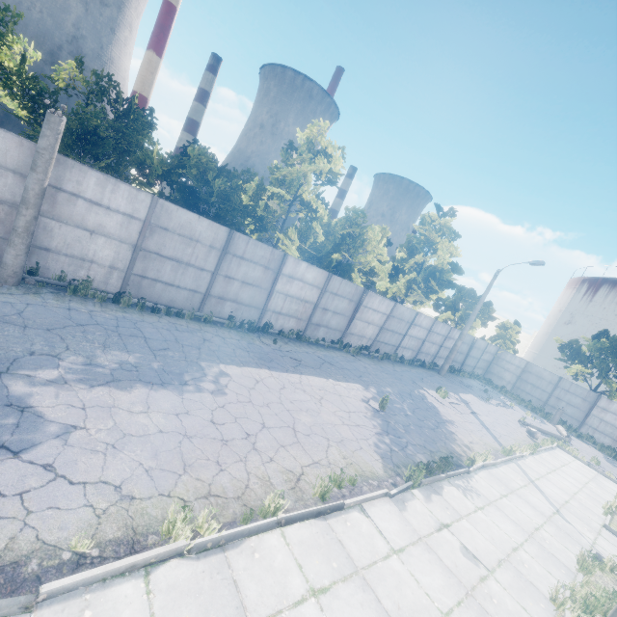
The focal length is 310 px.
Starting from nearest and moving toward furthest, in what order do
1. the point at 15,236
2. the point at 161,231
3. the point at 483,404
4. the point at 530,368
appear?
the point at 15,236
the point at 161,231
the point at 483,404
the point at 530,368

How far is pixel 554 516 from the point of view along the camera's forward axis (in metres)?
9.60

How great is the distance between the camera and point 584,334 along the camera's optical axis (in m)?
78.4

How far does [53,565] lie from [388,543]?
501 centimetres

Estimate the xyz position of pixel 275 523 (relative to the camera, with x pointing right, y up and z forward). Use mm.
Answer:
(-524, -3379, 4859)

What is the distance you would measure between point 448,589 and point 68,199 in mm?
13078

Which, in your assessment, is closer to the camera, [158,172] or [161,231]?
[161,231]

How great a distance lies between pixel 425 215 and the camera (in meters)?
23.9

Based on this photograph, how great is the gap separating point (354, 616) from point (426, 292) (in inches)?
799

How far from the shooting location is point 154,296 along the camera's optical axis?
1162 centimetres

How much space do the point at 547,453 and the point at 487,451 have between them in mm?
7776

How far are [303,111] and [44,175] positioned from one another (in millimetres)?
86522

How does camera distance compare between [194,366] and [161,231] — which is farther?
[161,231]

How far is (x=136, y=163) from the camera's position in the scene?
1312 cm

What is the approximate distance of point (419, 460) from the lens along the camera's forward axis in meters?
9.19

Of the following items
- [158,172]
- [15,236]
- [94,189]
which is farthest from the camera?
[158,172]

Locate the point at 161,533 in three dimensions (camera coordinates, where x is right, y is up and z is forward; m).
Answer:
(-1.87, -2.86, 3.92)

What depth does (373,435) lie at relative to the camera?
941 cm

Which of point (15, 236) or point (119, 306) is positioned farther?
point (119, 306)

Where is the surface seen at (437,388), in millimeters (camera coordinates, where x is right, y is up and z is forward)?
(7470, -4672, 17906)

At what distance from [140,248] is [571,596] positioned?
555 inches

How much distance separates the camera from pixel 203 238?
1180 centimetres

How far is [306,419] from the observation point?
8516mm
